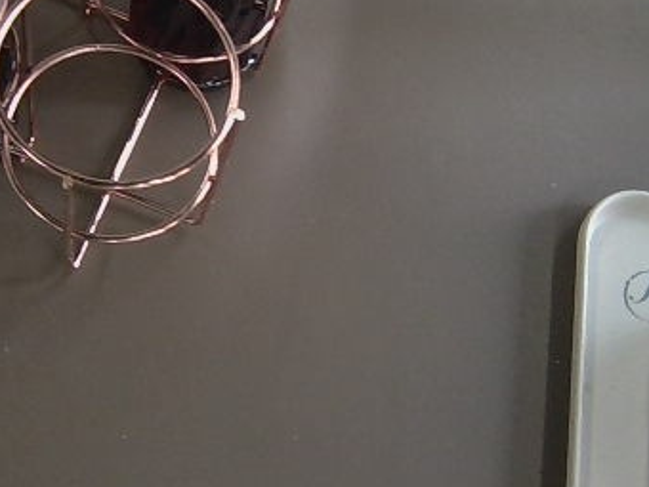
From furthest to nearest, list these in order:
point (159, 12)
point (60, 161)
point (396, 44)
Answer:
point (396, 44)
point (60, 161)
point (159, 12)

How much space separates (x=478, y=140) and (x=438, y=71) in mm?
42

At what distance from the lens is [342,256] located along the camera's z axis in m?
0.425

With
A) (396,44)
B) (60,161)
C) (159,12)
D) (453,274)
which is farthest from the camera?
(396,44)

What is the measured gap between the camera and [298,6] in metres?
0.461

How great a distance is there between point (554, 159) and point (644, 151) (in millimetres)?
53

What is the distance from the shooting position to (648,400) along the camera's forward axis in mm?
443

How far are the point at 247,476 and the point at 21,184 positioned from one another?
163 millimetres

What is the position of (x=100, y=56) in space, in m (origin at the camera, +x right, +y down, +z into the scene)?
(-0.110, -0.092, 0.422)

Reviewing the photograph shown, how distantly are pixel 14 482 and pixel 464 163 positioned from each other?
260 millimetres

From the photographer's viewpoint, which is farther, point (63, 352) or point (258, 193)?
point (258, 193)

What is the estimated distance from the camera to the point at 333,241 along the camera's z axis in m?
0.426

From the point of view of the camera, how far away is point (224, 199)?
1.374 feet

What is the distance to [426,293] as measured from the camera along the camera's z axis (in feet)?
1.414

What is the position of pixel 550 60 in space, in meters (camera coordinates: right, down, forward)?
(0.123, -0.100, 0.491)

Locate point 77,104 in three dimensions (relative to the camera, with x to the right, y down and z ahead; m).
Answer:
(-0.118, -0.066, 0.413)

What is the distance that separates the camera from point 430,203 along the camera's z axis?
1.463 feet

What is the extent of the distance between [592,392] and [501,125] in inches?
5.48

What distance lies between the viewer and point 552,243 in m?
0.456

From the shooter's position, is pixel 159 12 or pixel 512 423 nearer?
pixel 159 12

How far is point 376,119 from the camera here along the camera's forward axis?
0.452 meters

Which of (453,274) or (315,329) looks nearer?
(315,329)

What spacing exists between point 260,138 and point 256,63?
0.039m
